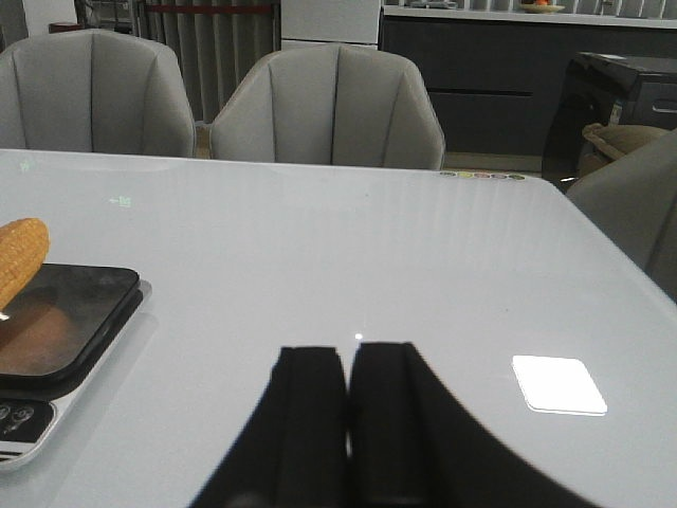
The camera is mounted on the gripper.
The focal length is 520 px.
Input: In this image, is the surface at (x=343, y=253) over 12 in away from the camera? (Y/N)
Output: Y
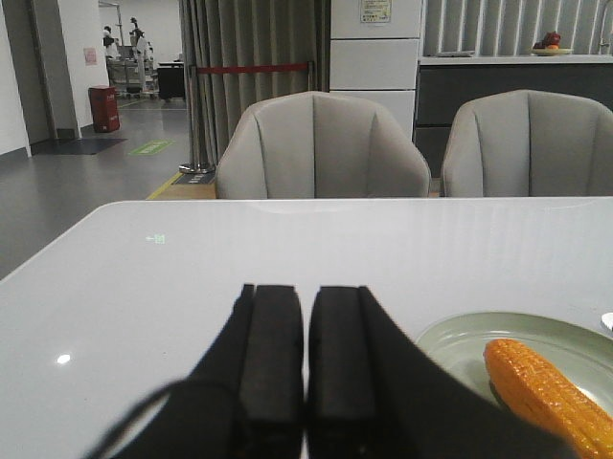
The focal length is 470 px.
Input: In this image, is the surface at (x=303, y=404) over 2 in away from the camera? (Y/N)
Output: Y
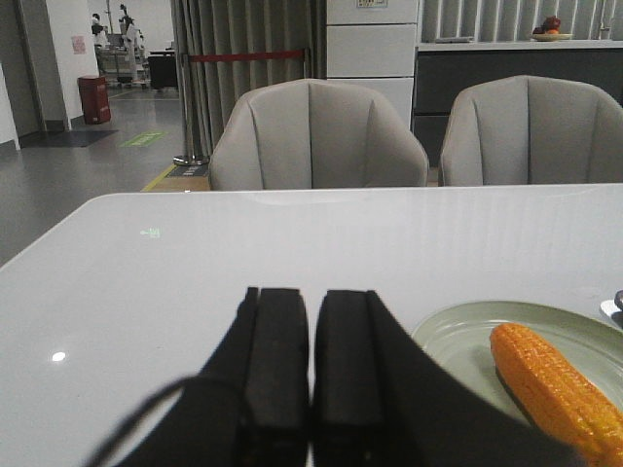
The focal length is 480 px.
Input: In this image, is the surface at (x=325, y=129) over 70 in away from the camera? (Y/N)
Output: N
